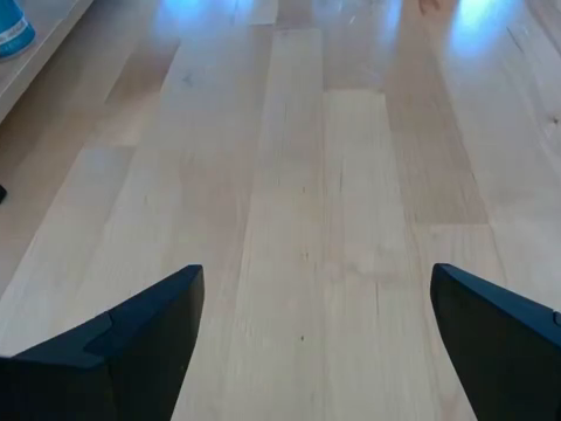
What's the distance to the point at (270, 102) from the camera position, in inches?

11.9 inches or so.

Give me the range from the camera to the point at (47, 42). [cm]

It's 30.8 centimeters away.

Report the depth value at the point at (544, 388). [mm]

Estimated at 65 millimeters.

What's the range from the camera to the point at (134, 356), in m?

About 0.066 meters.

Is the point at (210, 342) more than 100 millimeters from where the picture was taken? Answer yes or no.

yes

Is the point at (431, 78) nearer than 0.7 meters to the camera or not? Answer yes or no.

yes

